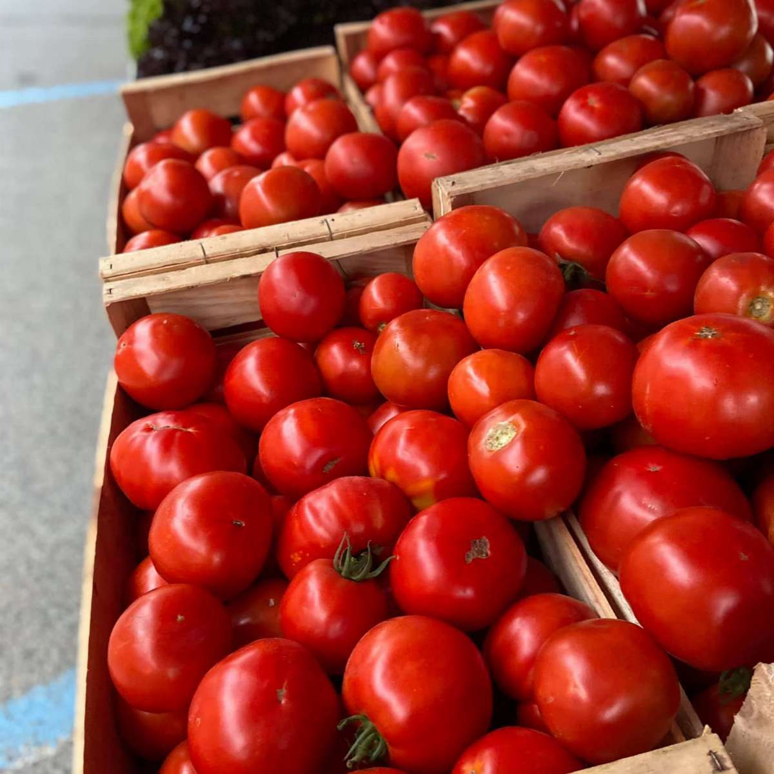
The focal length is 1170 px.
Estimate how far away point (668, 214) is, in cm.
79.6
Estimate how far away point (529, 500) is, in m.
0.671
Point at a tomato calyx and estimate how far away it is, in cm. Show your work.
Position in the image: (357, 562)
Edge pixels: (333, 555), (383, 571)
Apparent span = √((383 − 333)² + (571 − 555)²) = 52 px
Physical span ≈ 3.0 cm
Distance from the camera = focal length × physical span / apparent span = 1170 × 3.0 / 52 = 67.5 cm
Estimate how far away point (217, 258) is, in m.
0.889
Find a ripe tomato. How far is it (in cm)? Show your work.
Position in the image: (651, 496)
Edge pixels: (580, 518), (727, 473)
Apparent span = √((727 − 580)² + (518 − 473)²) = 154 px
Physical span ≈ 8.7 cm
Distance from the camera = focal length × physical span / apparent span = 1170 × 8.7 / 154 = 66.1 cm
